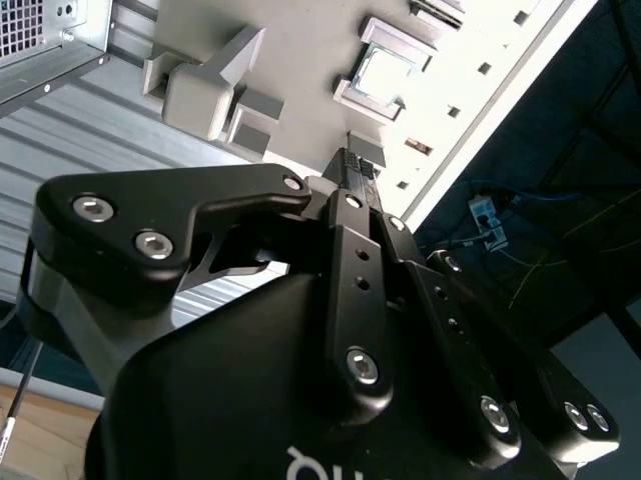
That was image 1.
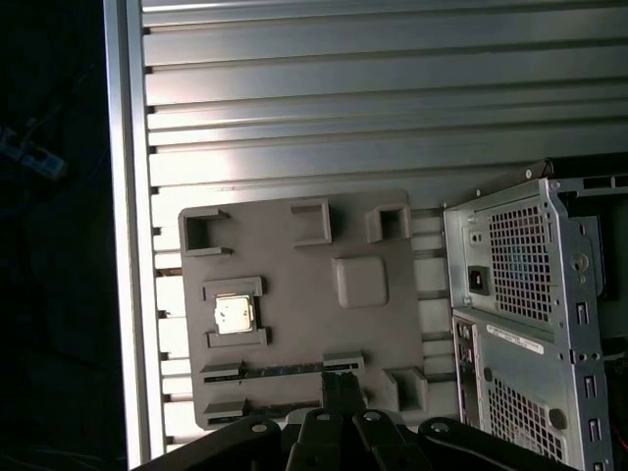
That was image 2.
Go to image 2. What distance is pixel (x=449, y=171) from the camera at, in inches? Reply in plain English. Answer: Roughly 15.0 inches from the viewpoint.
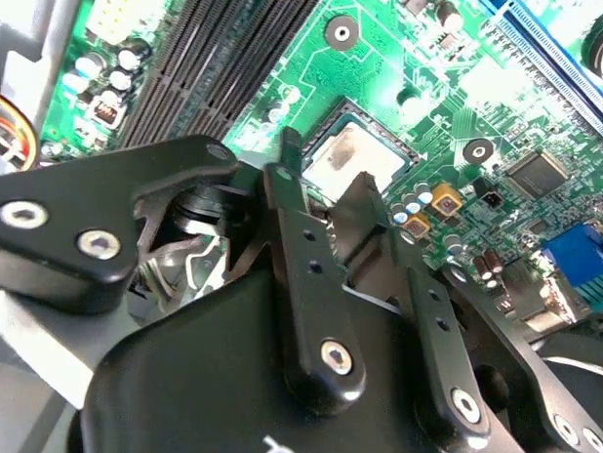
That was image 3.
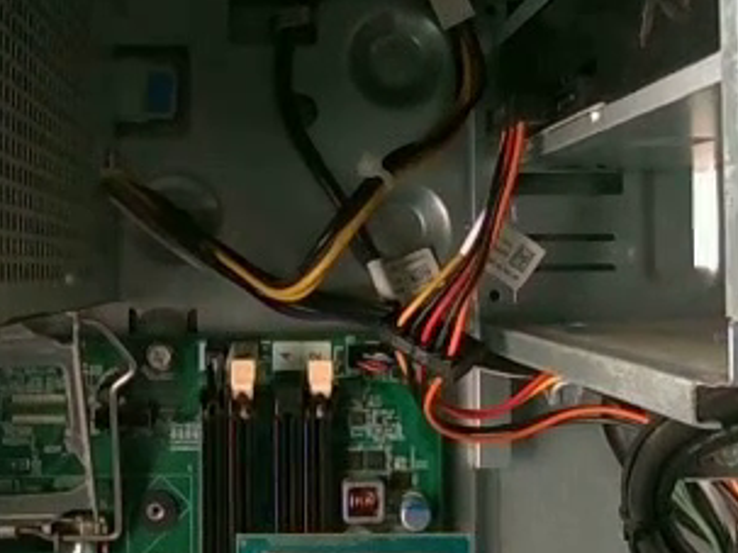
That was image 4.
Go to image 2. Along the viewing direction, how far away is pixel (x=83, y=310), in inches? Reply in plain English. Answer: Depth: 47.1 inches.
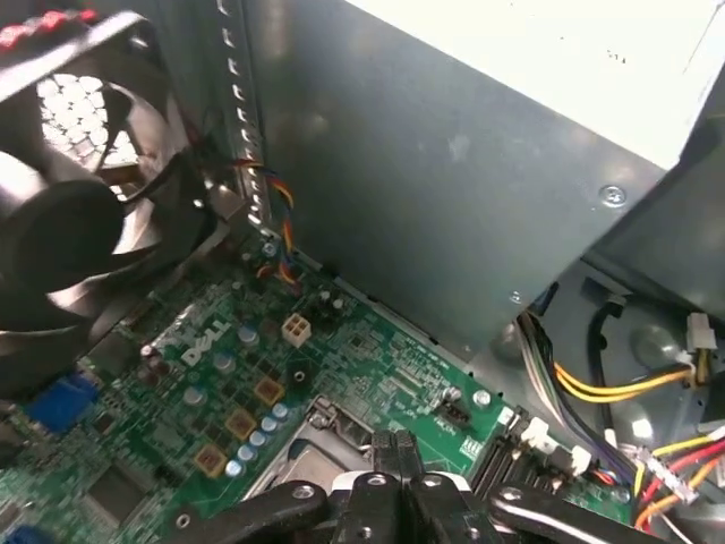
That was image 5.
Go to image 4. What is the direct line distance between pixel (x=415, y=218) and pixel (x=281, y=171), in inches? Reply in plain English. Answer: The distance is about 1.7 inches.
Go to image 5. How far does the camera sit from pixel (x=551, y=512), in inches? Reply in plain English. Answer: The camera is 3.8 inches from pixel (x=551, y=512).
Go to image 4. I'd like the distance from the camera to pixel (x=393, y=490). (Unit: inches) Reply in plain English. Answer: About 10.9 inches from the camera.
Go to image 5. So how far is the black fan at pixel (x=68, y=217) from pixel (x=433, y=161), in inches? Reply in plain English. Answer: 4.2 inches or so.
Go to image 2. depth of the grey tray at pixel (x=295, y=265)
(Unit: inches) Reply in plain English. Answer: Close to 14.5 inches.
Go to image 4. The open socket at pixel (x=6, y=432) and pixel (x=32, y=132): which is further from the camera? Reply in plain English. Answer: My answer is the open socket at pixel (x=6, y=432).
